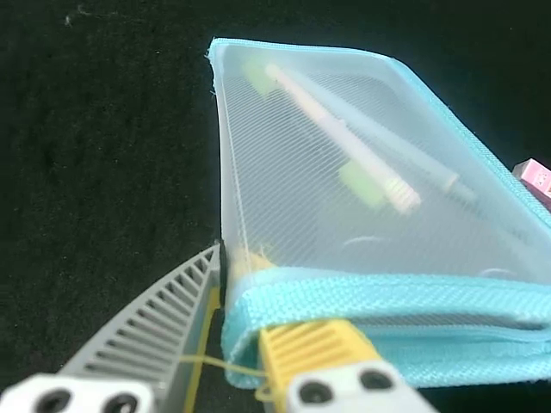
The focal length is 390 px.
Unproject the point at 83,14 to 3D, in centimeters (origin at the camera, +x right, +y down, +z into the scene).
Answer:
(-12.8, -13.1, 27.6)

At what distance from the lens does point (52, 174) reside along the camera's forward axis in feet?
0.82

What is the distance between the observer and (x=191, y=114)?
0.26m

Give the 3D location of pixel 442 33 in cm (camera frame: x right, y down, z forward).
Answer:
(12.6, -12.0, 28.1)

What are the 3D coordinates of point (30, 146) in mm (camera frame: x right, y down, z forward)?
(-152, -35, 253)

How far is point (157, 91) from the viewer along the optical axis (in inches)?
10.40

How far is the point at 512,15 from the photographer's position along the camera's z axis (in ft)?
0.94

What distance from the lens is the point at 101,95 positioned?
262 millimetres

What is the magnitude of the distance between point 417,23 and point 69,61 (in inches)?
9.65

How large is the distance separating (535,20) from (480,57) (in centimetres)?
5.7

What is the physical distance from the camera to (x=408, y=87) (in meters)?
0.25

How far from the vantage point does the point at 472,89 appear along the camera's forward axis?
0.27 metres

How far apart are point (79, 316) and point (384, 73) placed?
0.24 metres

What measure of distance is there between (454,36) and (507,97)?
0.06 metres

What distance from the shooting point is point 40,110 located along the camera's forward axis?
0.26 meters

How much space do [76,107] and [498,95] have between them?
0.29 m

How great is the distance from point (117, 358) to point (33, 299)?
18.3 centimetres

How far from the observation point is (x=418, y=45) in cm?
27.8
